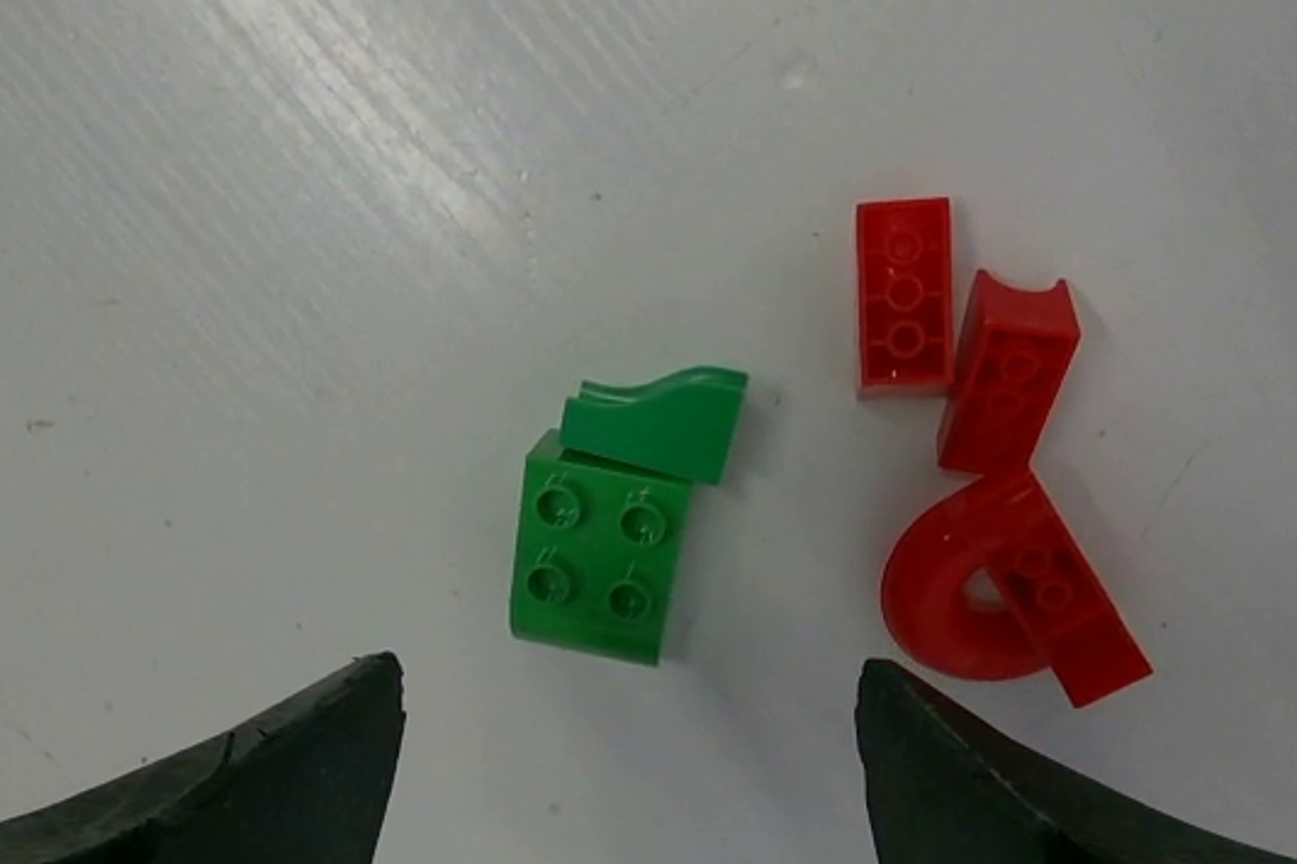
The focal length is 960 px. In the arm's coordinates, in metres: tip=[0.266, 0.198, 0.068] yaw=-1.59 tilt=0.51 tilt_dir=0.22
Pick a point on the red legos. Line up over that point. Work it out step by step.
Red legos: at (1006, 373)
Spot straight below the gripper: (660, 580)
Gap right in the picture ≈ 0.059 m
Gap up in the picture ≈ 0.041 m
Picture right, in the arm's axes = (cos(yaw), sin(yaw)) = (cos(-1.59), sin(-1.59)) = (-0.019, -1.000)
Picture up, in the arm's axes = (-sin(yaw), cos(yaw)) = (1.000, -0.019)
Move = gap right × picture right + gap up × picture up = 0.059 × (-0.019, -1.000) + 0.041 × (1.000, -0.019) = (0.040, -0.060) m
Goal = tip + move = (0.266, 0.198) + (0.040, -0.060) = (0.306, 0.138) m
Distance to move = √(0.040² + (-0.060)²) = 0.072 m
Lined up before moving (within 0.02 m)? 0.072 ≥ 0.02, so no
